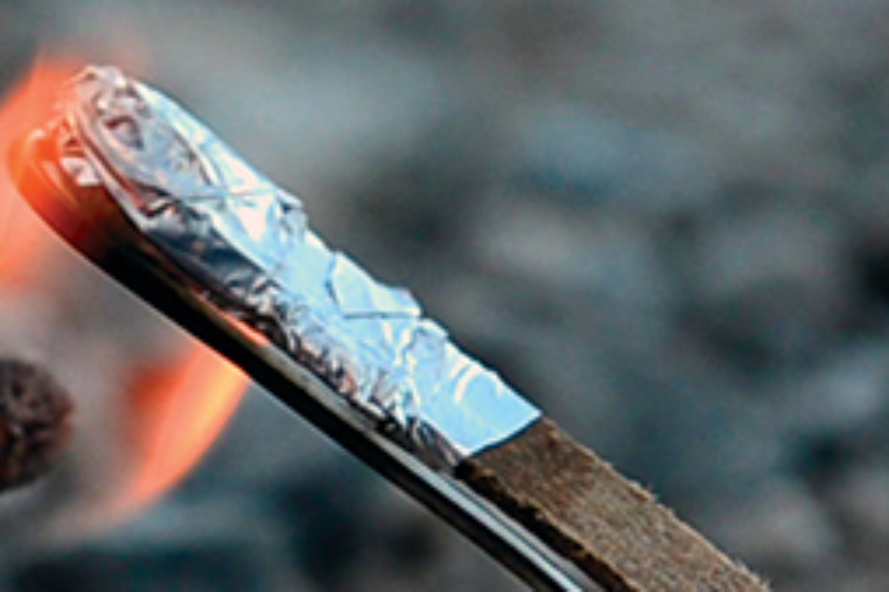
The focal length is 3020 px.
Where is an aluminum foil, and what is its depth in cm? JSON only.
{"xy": [281, 271], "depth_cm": 8.2}
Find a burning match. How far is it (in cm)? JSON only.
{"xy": [554, 513], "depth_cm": 8.4}
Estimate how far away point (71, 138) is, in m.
0.081
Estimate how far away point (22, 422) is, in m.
0.084
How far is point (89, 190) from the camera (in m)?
0.081
